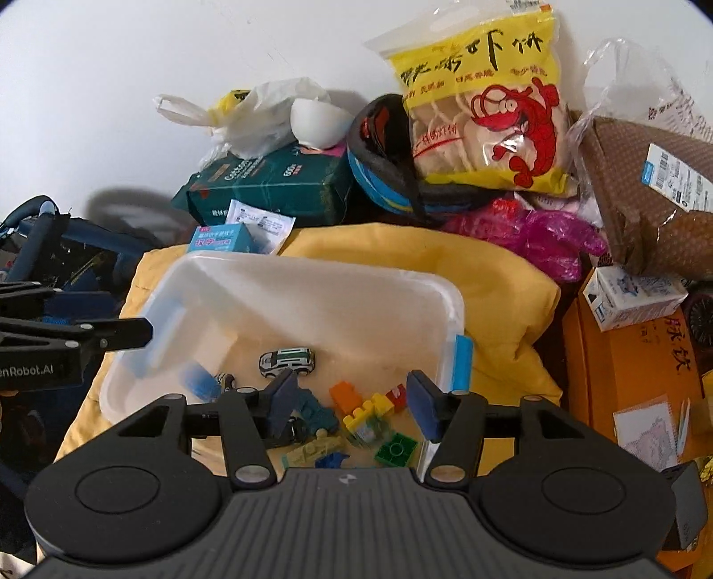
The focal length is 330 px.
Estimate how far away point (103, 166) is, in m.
0.721
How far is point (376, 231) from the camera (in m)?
0.406
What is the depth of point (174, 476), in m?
0.050
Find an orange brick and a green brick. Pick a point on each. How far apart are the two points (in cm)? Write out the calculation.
Orange brick: at (345, 394), depth ≈ 32.5 cm
Green brick: at (395, 452), depth ≈ 28.1 cm
Difference across the image ≈ 6.5 cm
Depth difference = 32.5 - 28.1 = 4.4 cm
Total distance = sqrt(difference across the image^2 + depth difference^2) = sqrt(6.5^2 + 4.4^2) = 7.8 cm
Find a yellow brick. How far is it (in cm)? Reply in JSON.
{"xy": [367, 410], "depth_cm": 30.3}
